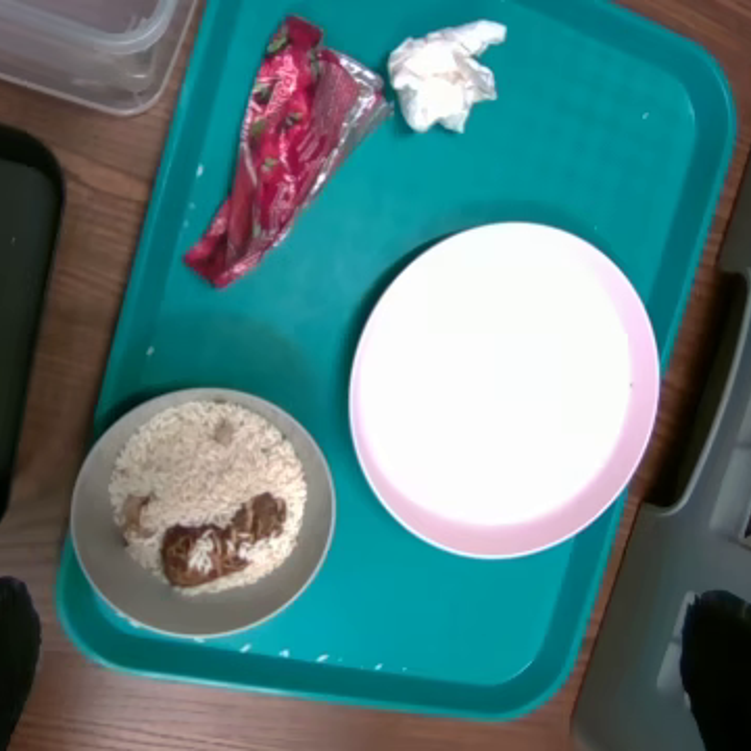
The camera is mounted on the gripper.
Operator: If the picture were rotated 90 degrees to the left, would the red wrapper sit above or below the white tissue?
Robot: below
Operator: Which direction, left or right, in the image should the red wrapper be carried to place it onto the white tissue?
Robot: right
Operator: Would the test x < width / 2 evaluate to true for the pink plate seen at <507, 351>?
Robot: no
